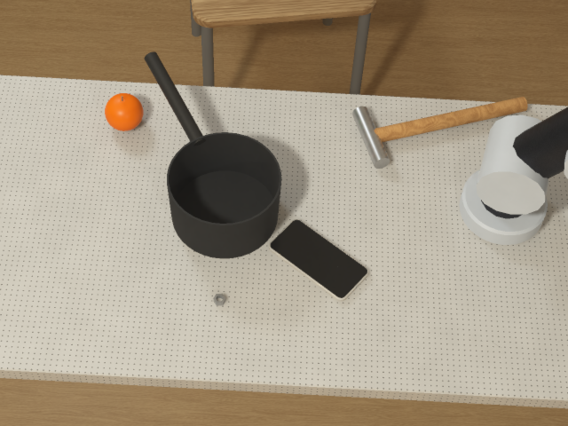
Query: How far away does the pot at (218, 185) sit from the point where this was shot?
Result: 1.73 meters
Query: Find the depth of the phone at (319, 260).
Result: 1.65 meters
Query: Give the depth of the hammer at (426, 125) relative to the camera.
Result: 1.79 meters
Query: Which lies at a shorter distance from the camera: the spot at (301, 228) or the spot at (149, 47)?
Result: the spot at (301, 228)
